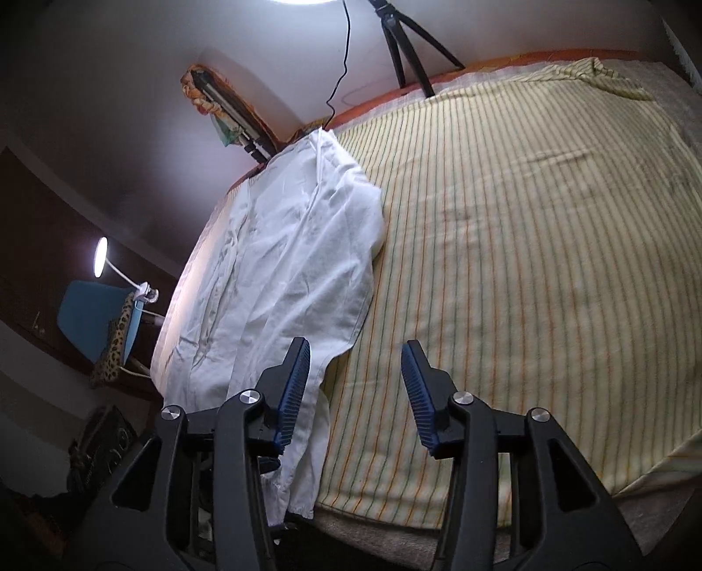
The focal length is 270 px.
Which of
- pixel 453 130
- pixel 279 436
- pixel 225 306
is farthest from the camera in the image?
pixel 225 306

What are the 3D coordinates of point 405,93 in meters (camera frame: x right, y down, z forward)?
(0.100, -0.345, 0.406)

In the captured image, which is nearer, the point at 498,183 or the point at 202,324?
the point at 498,183

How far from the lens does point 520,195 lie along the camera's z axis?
0.587ft

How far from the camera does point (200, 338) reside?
1.155ft

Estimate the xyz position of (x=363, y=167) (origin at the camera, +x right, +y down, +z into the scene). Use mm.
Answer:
(16, -148, 331)

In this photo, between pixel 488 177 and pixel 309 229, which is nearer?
pixel 488 177

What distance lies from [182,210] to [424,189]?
118.0cm

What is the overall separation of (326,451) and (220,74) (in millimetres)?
732

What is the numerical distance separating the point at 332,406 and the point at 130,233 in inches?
76.01

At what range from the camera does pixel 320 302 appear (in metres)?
0.240

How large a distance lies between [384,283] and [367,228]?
0.185 feet

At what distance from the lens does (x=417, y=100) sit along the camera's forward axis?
0.357 metres

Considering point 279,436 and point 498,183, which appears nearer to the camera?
point 279,436

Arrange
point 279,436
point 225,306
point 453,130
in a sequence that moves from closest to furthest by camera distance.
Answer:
point 279,436 < point 453,130 < point 225,306

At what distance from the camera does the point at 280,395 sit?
0.078 metres

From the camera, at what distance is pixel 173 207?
40.42 inches

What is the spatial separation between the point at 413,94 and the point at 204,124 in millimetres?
590

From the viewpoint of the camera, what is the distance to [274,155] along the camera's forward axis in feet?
1.992

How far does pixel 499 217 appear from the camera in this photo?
18.6cm

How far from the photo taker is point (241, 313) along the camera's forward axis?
1.051ft

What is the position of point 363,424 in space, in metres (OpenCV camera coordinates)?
(0.008, 0.104, 0.174)

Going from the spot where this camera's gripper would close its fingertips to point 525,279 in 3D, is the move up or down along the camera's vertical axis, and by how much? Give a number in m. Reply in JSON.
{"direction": "up", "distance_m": 0.037}

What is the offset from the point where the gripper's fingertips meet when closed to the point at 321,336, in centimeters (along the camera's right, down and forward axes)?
(-2.7, 1.1, 9.6)

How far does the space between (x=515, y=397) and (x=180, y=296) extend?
69.1 centimetres

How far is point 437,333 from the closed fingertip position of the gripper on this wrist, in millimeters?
74

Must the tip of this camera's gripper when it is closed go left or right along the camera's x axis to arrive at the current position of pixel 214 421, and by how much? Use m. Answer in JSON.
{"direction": "left", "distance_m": 0.044}
